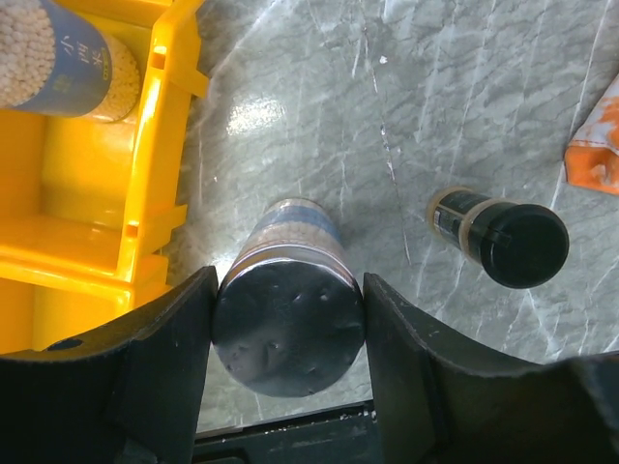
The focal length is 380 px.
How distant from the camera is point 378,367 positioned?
11.1cm

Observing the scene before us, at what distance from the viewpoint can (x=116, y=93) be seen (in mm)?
233

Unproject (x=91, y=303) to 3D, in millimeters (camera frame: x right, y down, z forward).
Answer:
(-169, 53, 293)

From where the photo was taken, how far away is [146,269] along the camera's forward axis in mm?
232

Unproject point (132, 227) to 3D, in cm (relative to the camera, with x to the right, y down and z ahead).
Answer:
(-9.5, -0.4, 20.3)

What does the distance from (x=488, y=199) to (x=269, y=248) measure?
134mm

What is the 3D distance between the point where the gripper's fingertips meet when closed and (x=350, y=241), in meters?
0.139

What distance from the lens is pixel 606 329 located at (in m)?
0.295

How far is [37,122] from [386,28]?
24.7 centimetres

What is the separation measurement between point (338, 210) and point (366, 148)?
4.8 centimetres

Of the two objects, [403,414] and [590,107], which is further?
[590,107]

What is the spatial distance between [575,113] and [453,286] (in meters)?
0.148

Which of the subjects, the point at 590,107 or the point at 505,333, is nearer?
the point at 590,107

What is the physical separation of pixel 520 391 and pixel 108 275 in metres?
0.211

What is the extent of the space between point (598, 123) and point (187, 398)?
0.275 m

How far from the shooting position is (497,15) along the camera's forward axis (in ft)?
0.816

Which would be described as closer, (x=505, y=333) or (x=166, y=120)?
(x=166, y=120)

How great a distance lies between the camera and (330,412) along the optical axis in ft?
1.033

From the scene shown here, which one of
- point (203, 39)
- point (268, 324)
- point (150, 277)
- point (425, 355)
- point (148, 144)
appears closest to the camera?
point (425, 355)

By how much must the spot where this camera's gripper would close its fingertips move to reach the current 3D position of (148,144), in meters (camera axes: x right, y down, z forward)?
(-0.076, -0.064, 0.044)

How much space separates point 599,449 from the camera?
33 millimetres

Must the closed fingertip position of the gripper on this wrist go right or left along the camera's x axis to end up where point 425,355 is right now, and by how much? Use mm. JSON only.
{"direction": "right", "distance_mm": 28}

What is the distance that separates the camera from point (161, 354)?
0.085 metres

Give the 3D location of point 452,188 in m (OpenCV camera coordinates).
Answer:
(0.102, -0.032, 0.267)

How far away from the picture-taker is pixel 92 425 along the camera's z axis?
6.2 cm

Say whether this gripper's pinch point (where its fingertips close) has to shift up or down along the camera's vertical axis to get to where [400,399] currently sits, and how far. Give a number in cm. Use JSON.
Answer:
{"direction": "down", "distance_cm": 2.0}

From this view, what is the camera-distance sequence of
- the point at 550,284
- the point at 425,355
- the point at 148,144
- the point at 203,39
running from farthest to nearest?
the point at 550,284, the point at 203,39, the point at 148,144, the point at 425,355
